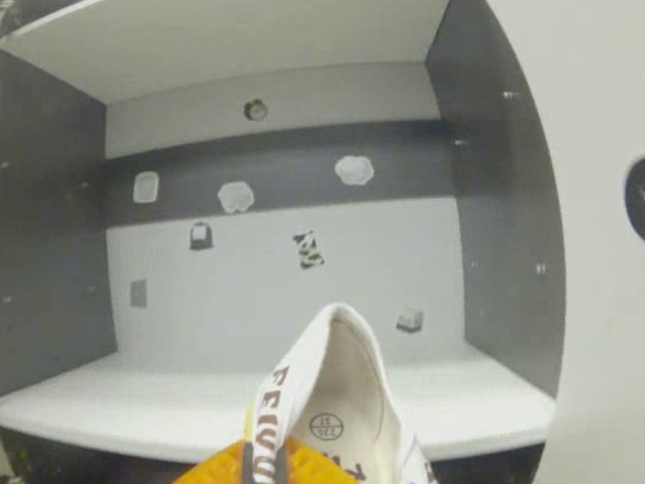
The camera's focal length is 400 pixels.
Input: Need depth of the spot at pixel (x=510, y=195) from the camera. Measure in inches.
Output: Roughly 12.9 in
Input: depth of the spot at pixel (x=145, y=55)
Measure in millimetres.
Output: Roughly 424 mm
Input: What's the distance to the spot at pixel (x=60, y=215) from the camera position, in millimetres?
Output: Roughly 414 mm
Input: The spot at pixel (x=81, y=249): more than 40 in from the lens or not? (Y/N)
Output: N
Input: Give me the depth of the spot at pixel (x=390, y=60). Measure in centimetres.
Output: Roughly 52.0 cm
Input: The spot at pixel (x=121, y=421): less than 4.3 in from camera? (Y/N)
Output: N
